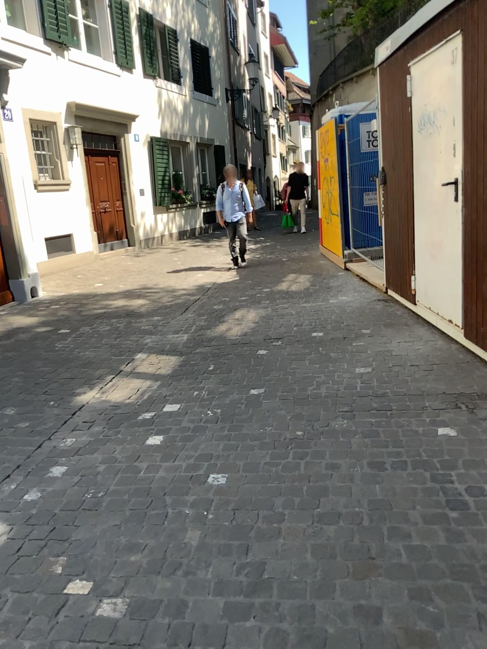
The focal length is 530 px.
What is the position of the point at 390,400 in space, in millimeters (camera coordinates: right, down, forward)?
(888, 474, 3250)

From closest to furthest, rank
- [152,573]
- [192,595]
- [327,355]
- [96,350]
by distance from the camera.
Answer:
[192,595] < [152,573] < [327,355] < [96,350]

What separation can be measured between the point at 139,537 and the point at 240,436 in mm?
927

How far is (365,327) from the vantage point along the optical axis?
4844 mm

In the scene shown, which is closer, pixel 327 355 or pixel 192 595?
pixel 192 595

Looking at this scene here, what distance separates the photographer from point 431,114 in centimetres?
404

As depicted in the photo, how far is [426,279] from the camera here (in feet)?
14.3

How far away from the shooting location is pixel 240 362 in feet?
13.9

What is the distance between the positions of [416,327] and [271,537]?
3.06 meters

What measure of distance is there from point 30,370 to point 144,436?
1.84 metres

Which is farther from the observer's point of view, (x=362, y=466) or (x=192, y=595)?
(x=362, y=466)

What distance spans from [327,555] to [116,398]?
2.18 meters

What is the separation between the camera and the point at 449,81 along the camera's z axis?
367 cm

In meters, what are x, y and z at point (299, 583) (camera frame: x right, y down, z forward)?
(0.19, 0.91, 1.87)

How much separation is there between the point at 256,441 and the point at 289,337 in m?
1.96

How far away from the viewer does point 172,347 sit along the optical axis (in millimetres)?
4844

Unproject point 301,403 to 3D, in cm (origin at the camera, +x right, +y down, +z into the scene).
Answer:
(36, 50, 334)

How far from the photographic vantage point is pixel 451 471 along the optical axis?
8.02 ft

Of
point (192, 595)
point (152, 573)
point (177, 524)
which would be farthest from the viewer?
point (177, 524)

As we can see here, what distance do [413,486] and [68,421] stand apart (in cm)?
217

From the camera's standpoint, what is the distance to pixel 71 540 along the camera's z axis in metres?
2.23

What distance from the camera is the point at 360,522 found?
2152mm
